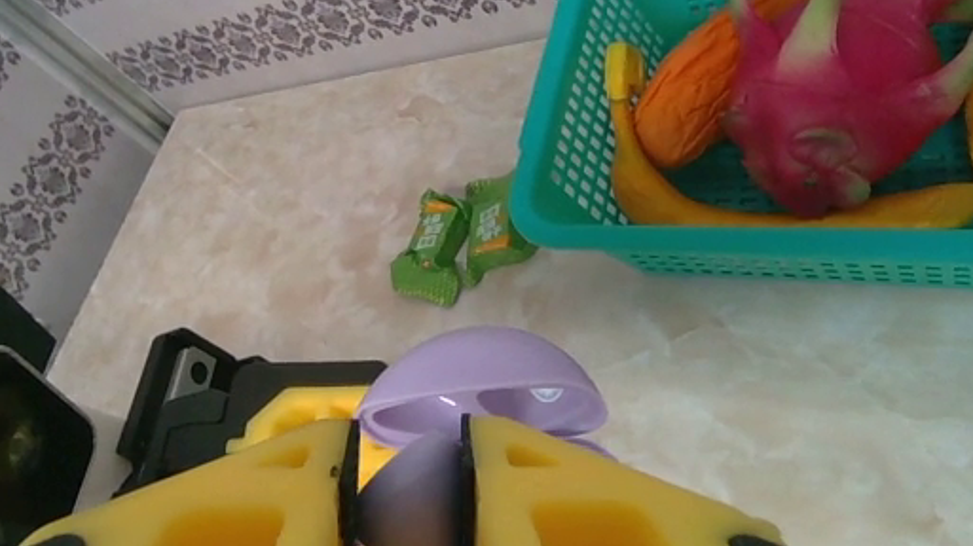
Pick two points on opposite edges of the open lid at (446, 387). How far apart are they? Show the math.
True size: about 4.1 cm
Opposite edges: (367, 393), (590, 379)
Size in the image = sqrt((590 - 367)^2 + (393 - 379)^2) = 223 px
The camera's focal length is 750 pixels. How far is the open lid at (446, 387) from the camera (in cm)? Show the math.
Distance from the camera = focal length * true size / size in the image = 750 * 4.1 / 223 = 13.8 cm
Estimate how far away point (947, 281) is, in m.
0.35
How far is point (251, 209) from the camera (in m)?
0.71
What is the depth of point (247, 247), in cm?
68.1
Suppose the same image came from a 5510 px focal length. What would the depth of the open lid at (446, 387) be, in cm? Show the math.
Distance from the camera = focal length * true size / size in the image = 5510 * 4.1 / 223 = 101.3 cm
